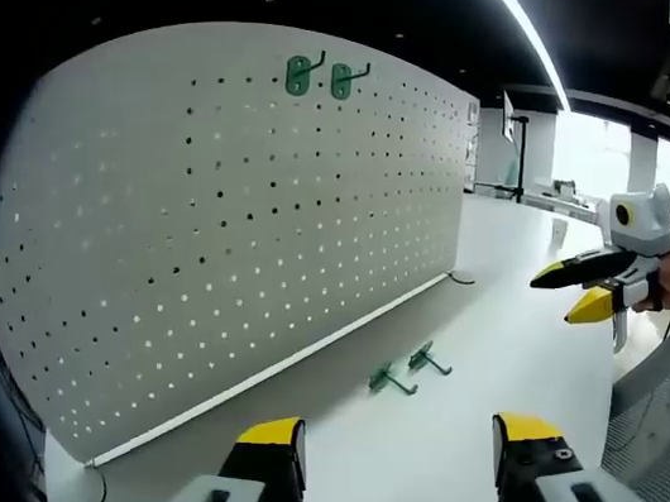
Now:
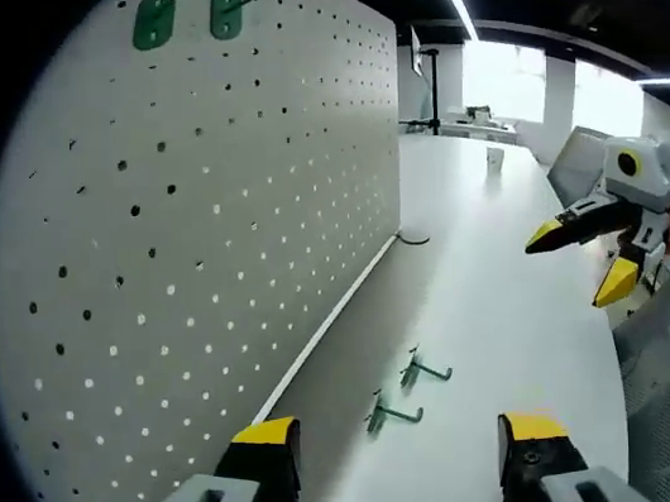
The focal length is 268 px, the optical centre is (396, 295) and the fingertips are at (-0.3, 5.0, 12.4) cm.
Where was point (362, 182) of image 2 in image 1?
[414, 222]
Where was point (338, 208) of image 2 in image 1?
[388, 236]
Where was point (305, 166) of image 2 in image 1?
[377, 196]
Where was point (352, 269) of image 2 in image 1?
[392, 290]
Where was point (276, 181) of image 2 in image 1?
[348, 203]
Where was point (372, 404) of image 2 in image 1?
[379, 368]
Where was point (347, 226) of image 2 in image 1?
[393, 254]
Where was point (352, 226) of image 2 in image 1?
[398, 255]
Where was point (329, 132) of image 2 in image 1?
[402, 176]
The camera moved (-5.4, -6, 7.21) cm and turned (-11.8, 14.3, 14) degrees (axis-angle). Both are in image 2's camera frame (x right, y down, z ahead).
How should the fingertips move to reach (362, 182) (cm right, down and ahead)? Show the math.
Match in image 1: (414, 222)
Lens distortion: too large to triangulate
Estimated depth ~ 30.2 cm
Right of the camera ~ -4.1 cm
Down from the camera ~ -13.6 cm
From the fingertips = (right, down, depth) - fingertips = (-4.1, -13.6, 30.2) - (-0.3, 5.0, 12.4) = (-3.8, -18.6, 17.8) cm
Is that point where the fingertips would close? no
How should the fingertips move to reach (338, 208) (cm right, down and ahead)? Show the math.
Match in image 1: (388, 236)
Lens distortion: too large to triangulate
Estimated depth ~ 26.8 cm
Right of the camera ~ -6.1 cm
Down from the camera ~ -9.2 cm
From the fingertips = (right, down, depth) - fingertips = (-6.1, -9.2, 26.8) - (-0.3, 5.0, 12.4) = (-5.8, -14.2, 14.4) cm
Is that point where the fingertips would close? no
